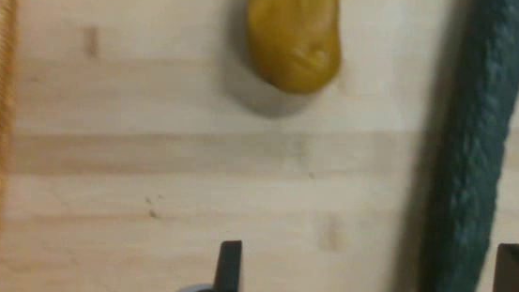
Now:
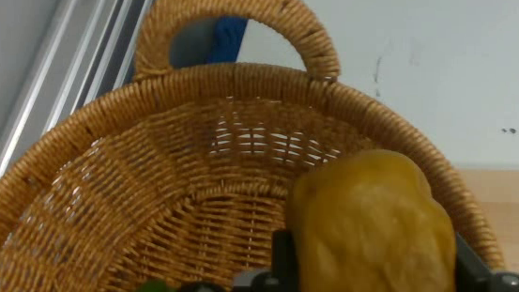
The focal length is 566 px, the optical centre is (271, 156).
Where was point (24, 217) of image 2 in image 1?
out of view
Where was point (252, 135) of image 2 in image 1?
out of view
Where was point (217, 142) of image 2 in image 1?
out of view
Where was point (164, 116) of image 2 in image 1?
out of view
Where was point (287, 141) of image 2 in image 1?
out of view
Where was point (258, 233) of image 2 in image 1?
out of view
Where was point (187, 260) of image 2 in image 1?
out of view
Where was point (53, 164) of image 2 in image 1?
out of view
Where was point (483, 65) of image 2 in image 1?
out of view
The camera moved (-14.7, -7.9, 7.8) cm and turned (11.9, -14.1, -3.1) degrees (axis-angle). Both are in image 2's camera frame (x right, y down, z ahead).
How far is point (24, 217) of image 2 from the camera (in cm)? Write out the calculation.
Match in image 1: out of view, so can't triangulate
Depth ≈ 30.9 cm
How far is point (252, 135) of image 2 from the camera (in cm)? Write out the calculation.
Match in image 1: out of view, so can't triangulate
Depth ≈ 33.0 cm
